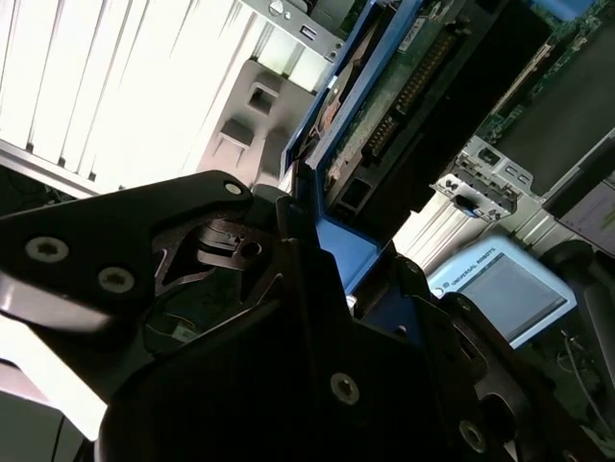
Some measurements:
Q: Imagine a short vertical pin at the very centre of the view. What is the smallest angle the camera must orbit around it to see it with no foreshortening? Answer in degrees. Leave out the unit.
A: 58
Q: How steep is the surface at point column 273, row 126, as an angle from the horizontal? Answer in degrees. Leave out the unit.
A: 1
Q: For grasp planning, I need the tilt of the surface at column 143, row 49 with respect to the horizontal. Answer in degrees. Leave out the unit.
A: 0
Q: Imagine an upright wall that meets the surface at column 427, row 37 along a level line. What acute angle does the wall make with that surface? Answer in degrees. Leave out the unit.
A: 5
